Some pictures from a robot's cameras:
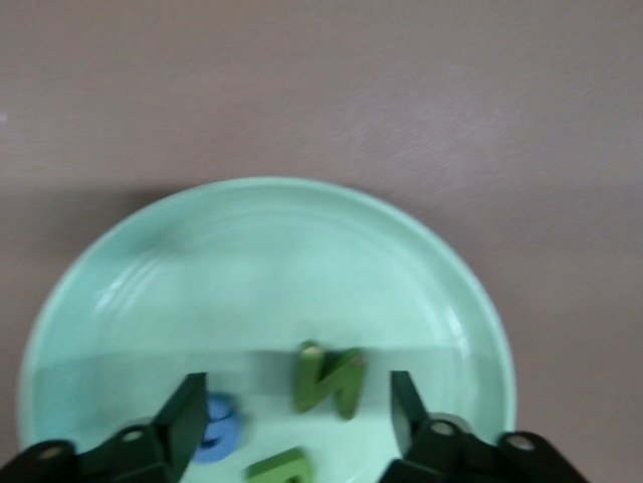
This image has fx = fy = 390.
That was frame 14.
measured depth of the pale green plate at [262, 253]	16.5 cm
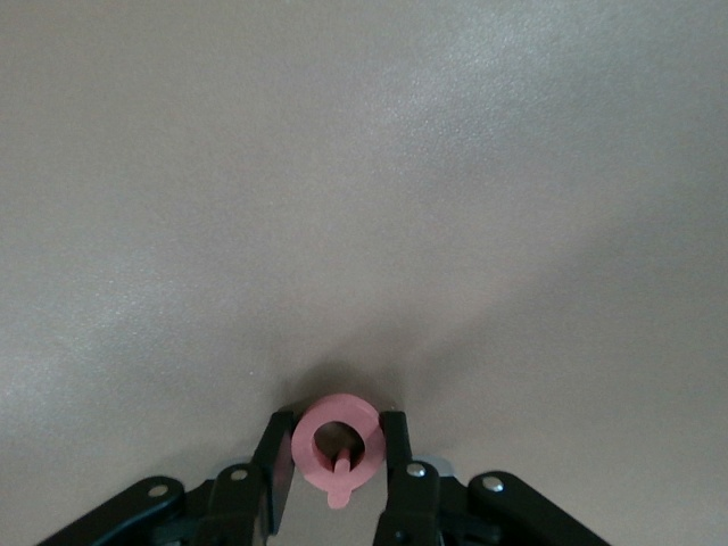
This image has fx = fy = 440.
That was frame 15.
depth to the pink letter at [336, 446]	15.5 cm
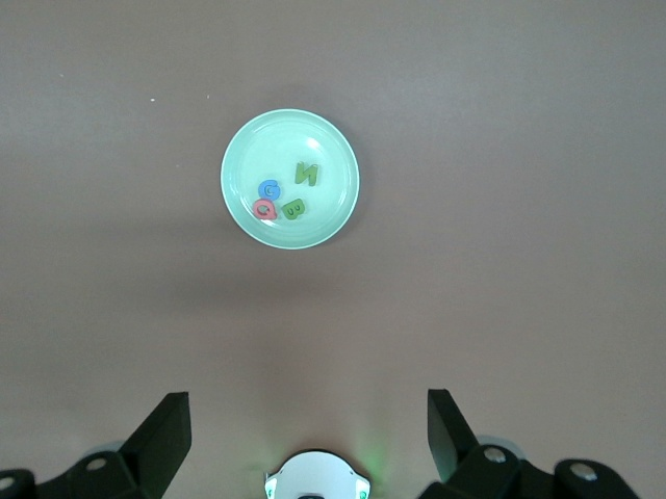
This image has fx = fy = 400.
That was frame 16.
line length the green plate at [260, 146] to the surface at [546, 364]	56.8 cm
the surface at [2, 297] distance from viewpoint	66.4 cm
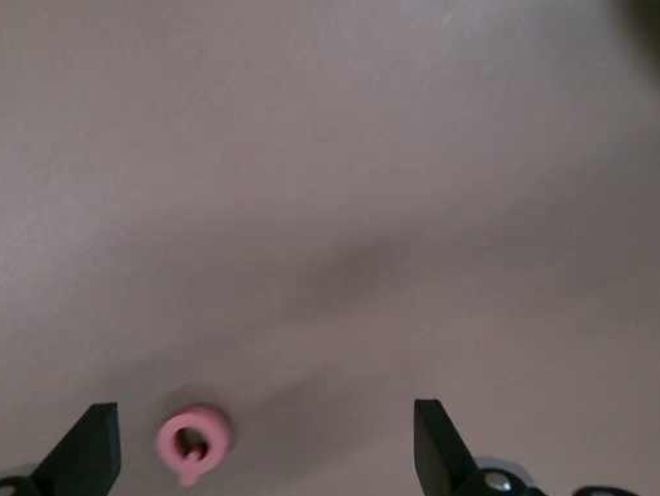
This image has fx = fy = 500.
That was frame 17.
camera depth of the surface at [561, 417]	24.7 cm
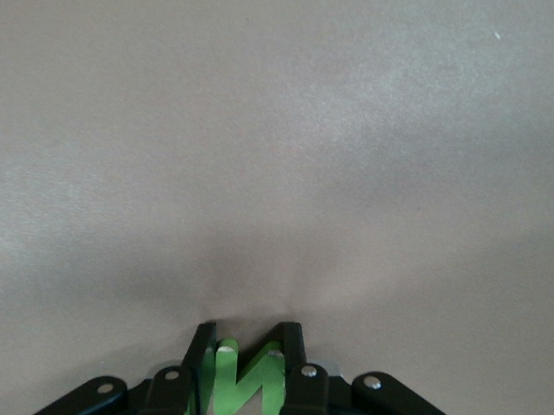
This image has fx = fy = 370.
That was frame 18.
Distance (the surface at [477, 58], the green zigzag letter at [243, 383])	16.6 cm
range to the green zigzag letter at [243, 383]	14.5 cm
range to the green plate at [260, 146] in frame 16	58.1 cm
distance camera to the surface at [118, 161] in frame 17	21.6 cm
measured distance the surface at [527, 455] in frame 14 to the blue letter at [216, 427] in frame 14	12.8 cm
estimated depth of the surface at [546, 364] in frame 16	65.0 cm
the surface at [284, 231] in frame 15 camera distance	15.3 cm
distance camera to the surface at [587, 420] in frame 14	18.8 cm
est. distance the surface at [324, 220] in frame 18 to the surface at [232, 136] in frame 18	5.3 cm
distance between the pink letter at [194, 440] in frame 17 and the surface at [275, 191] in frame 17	13.0 cm
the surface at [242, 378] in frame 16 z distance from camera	68.1 cm
